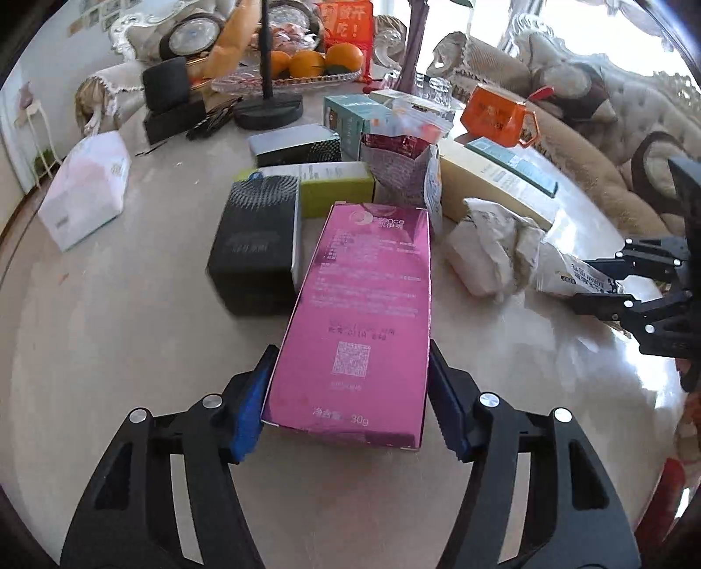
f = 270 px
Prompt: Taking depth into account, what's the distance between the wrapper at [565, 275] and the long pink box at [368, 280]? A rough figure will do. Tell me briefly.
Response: Around 14 centimeters, point to point.

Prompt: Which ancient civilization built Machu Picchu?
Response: The Inca

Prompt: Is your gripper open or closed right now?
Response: Closed around an object

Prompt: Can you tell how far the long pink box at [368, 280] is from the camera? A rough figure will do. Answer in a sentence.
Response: The long pink box at [368, 280] sits about 12 centimeters away.

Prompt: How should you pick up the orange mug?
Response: Grip it firmly by the handle or sides and keep it upright in case there is liquid inside.

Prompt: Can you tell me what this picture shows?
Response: My gripper is holding a pink box over a pale table scattered with small boxes, crumpled wrappers, an orange mug and some oranges, with ornate sofas behind it and another gripper at the right.

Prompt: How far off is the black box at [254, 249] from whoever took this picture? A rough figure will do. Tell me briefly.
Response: 11 centimeters from the camera.

